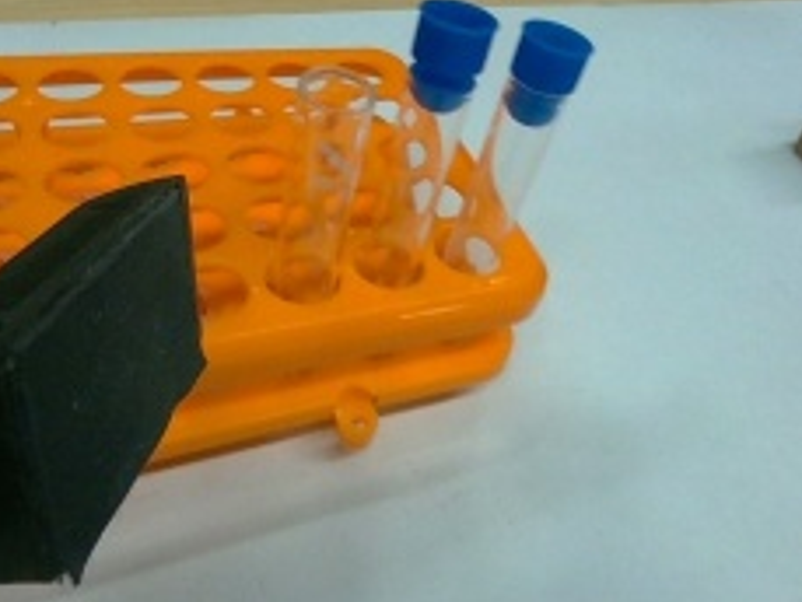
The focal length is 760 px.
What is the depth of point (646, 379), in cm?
24.6
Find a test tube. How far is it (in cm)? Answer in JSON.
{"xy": [555, 50], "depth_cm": 16.1}
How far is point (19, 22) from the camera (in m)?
0.360
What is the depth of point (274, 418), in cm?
18.7
